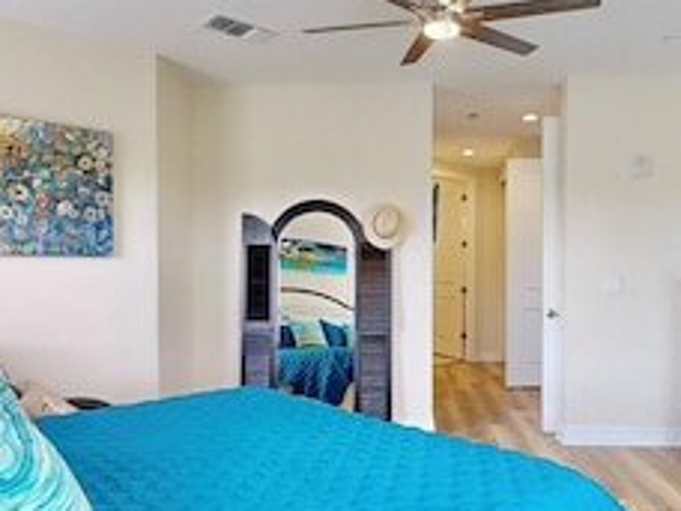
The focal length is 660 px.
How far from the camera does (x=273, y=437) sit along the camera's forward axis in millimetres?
2094

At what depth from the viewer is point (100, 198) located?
3.78 metres

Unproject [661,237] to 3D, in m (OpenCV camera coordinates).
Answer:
(2.16, -0.11, 4.19)

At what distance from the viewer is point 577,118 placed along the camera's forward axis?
14.1 feet

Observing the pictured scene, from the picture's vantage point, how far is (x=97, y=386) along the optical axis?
12.4 feet

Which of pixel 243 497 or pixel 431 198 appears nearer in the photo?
pixel 243 497

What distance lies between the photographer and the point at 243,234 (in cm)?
462

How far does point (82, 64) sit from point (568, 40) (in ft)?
8.77

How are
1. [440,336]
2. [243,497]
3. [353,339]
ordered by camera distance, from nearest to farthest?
1. [243,497]
2. [353,339]
3. [440,336]

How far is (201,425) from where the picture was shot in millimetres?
2255

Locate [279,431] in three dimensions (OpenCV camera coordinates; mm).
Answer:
(-183, 578, 2160)

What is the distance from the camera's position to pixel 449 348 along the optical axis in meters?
7.56

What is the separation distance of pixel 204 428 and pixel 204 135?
2808 millimetres

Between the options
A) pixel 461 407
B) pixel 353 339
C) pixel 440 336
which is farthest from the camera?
pixel 440 336

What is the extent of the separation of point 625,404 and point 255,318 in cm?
257

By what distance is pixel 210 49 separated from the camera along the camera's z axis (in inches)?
154

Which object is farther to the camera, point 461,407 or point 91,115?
point 461,407

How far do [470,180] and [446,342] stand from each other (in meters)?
1.89

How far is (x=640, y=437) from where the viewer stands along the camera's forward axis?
4185 millimetres

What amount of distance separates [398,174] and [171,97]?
1.54 meters

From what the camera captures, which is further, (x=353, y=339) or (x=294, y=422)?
(x=353, y=339)

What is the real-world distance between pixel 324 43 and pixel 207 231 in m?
1.57

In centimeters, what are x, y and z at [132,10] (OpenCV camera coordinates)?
(-99, -119, 338)
